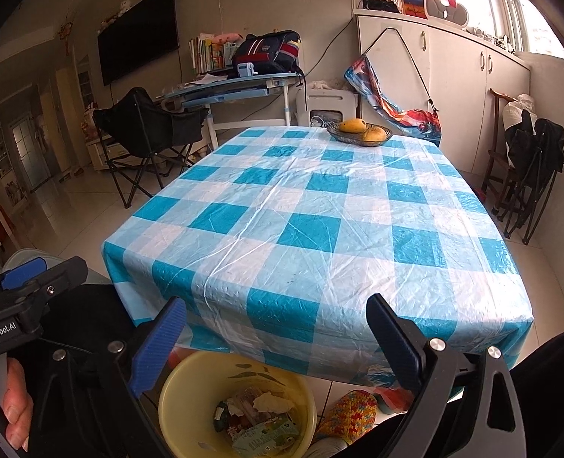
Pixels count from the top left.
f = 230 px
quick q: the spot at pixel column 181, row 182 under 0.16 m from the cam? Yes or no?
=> no
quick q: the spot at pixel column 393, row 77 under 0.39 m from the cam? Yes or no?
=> no
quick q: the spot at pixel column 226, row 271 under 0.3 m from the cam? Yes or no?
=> yes
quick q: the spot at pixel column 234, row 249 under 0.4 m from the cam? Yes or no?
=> yes
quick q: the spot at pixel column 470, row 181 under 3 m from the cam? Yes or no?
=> yes
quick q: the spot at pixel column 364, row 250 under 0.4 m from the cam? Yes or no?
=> yes
